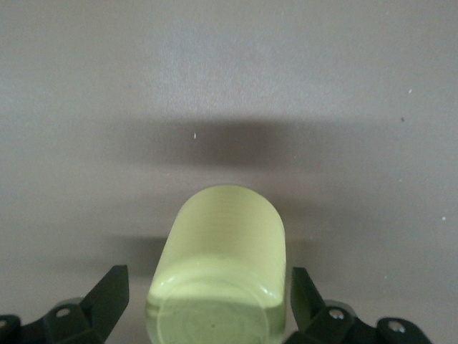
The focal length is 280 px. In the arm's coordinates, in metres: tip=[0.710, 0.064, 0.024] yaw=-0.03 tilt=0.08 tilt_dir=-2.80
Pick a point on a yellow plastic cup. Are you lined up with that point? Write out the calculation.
Yellow plastic cup: at (217, 293)
Going straight down, the gripper lands at: (217, 255)
Offset right in the image ≈ 0.010 m
Offset up in the image ≈ 0.025 m (measured in the arm's xy plane; from this camera angle, the point appears below the landing spot)
Image right, in the arm's axes = (cos(yaw), sin(yaw)) = (cos(-0.03), sin(-0.03)) = (1.000, -0.030)
Image up, in the arm's axes = (-sin(yaw), cos(yaw)) = (0.030, 1.000)
Move = offset right · image right + offset up · image up = 0.010 · (1.000, -0.030) + 0.025 · (0.030, 1.000) = (0.011, 0.025) m
New position = tip + move = (0.710, 0.064) + (0.011, 0.025) = (0.721, 0.089) m
Distance to move = √(0.011² + 0.025²) = 0.027 m
Lined up (within 0.02 m)? 0.027 ≥ 0.02, so no
